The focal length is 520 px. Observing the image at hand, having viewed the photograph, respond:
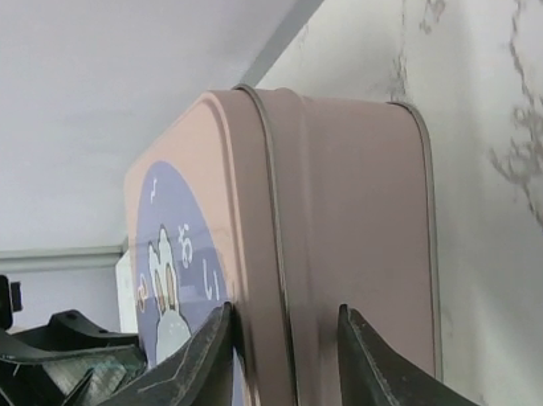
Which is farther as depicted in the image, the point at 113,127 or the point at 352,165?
the point at 113,127

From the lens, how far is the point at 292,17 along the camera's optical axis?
282 millimetres

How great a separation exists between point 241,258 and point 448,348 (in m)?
0.075

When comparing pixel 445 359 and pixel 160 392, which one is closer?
pixel 160 392

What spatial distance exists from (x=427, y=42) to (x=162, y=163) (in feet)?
0.357

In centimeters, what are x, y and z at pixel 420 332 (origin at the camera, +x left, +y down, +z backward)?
(-4.7, 4.1, -15.8)

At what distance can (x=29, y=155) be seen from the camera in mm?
454

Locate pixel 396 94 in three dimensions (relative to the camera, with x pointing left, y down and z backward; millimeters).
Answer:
(-44, -38, -185)

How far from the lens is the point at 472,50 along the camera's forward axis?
0.502 ft

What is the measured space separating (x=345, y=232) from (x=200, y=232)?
0.158 ft

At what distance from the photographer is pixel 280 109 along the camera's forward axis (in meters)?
0.145

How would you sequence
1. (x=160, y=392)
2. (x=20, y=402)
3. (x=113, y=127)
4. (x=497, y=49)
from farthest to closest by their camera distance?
1. (x=113, y=127)
2. (x=20, y=402)
3. (x=497, y=49)
4. (x=160, y=392)

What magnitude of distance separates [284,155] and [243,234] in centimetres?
2.4

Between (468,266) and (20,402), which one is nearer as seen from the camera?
(468,266)

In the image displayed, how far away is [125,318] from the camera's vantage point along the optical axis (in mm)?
728

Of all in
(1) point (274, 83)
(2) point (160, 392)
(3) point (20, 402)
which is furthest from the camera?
(3) point (20, 402)

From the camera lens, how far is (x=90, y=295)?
0.824 meters

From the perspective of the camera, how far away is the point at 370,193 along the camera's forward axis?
0.155 m

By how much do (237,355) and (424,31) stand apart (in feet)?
0.390

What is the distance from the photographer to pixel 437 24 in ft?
0.546

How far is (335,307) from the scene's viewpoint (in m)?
0.145

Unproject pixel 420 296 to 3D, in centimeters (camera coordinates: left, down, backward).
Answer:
(-4.7, 3.0, -16.0)

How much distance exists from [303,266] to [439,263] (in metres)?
0.051
